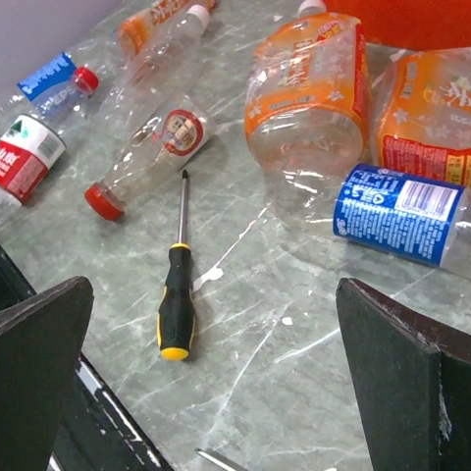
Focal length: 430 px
(1) Is more or less of the bottle at 469,231 found on the photo's right half than on its left half?
Solution: more
(2) To blur out the part of the orange bin at 420,25 for privacy, which half of the image can stay sharp, left or right?
Solution: left
(3) To look directly at the orange bin at 420,25, should a person sharing the camera's viewpoint turn right or left?
Solution: right
(4) Are both of these false from the camera's view: 'the bottle at 469,231 is right of the gripper' and 'the gripper is left of the bottle at 469,231'?
Solution: no
